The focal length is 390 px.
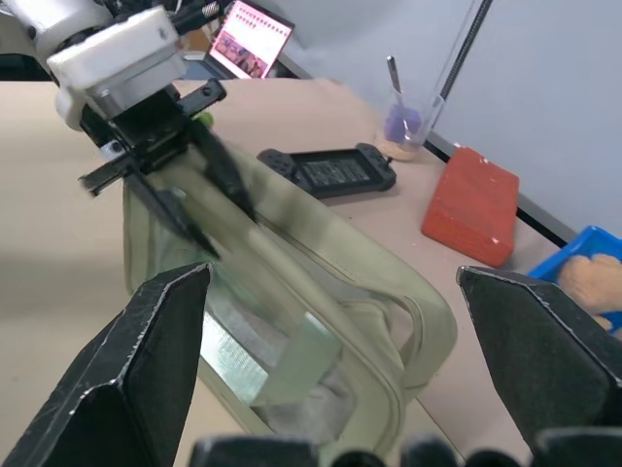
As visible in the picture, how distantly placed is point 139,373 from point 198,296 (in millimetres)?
32

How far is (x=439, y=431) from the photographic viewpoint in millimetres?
323

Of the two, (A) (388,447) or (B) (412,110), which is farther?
(B) (412,110)

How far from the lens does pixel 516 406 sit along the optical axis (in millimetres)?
78

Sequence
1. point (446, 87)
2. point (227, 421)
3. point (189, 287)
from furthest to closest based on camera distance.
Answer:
1. point (446, 87)
2. point (227, 421)
3. point (189, 287)

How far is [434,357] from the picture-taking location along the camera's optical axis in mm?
223

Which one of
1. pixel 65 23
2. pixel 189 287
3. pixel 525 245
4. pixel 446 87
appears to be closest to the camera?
pixel 189 287

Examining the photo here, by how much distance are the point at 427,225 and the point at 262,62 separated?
0.877 meters

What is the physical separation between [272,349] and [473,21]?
828mm

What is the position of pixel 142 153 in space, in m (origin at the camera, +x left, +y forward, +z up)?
(0.094, 0.218, 0.046)

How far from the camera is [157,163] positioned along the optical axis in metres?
0.232

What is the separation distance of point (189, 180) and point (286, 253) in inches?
2.97

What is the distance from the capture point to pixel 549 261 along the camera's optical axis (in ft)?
1.555

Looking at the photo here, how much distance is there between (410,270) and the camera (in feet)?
0.744

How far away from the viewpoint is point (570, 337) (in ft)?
0.209

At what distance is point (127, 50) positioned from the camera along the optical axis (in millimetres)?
157

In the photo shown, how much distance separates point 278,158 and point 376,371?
0.394m

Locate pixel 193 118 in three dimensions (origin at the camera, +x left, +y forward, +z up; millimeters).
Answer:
(70, 238, 72)

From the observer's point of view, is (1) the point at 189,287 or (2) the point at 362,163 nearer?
(1) the point at 189,287

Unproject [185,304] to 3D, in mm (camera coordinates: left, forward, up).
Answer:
(26, 81, -15)

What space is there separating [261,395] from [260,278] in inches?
3.46

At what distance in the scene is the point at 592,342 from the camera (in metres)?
0.062

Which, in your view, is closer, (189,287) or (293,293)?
(189,287)
